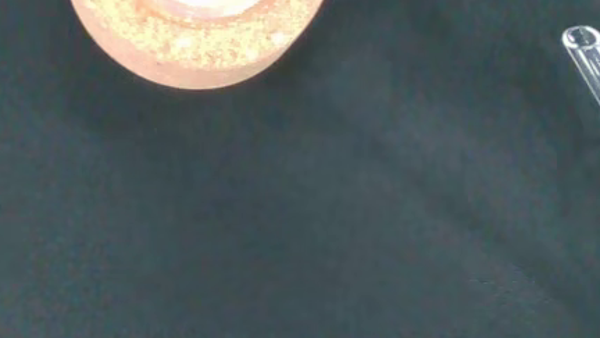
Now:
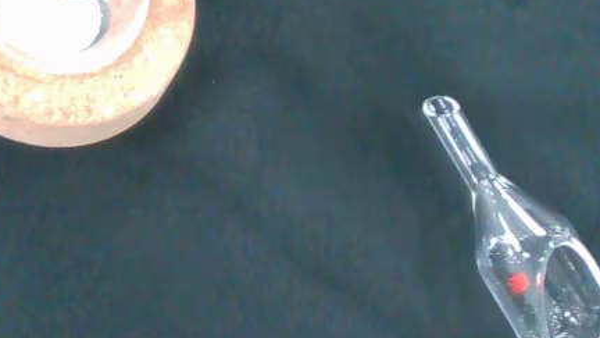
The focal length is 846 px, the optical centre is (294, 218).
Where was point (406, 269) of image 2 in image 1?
[541, 205]
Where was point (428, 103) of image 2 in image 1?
[568, 34]
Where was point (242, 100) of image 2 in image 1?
[376, 36]
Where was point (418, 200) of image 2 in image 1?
[555, 135]
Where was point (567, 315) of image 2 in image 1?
out of view
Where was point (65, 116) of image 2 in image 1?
[212, 60]
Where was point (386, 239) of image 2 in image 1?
[521, 176]
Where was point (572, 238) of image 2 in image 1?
out of view
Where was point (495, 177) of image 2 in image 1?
out of view
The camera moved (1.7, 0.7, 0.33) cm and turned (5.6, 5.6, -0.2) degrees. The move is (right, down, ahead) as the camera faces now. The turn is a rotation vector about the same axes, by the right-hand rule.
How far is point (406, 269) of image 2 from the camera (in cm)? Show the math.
Match in image 1: (541, 205)
Lens distortion: small
Corrected for the turn = (541, 205) rotated by (-5.6, -5.6, 0.2) degrees = (454, 288)
Shift in x = 454 − 406 = 48 px
Pixels from centre = 454 − 294 = 160 px
Depth = (focal length × move right − pixels from centre × move ahead) ÷ shift = (846 × 1.7 − 160 × 0.33) ÷ 48 = (1438.2 − 52.8) ÷ 48 = 1385.4 ÷ 48 = 28.9 cm
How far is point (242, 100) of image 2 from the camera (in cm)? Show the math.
Match in image 1: (376, 36)
Lens distortion: small
Corrected for the turn = (376, 36) rotated by (-5.6, -5.6, 0.2) degrees = (293, 122)
Shift in x = 293 − 242 = 51 px
Pixels from centre = 293 − 294 = -1 px
Depth = (focal length × move right − pixels from centre × move ahead) ÷ shift = (846 × 1.7 − (-1) × 0.33) ÷ 51 = (1438.2 − (-0.33)) ÷ 51 = 1438.53 ÷ 51 = 28.2 cm
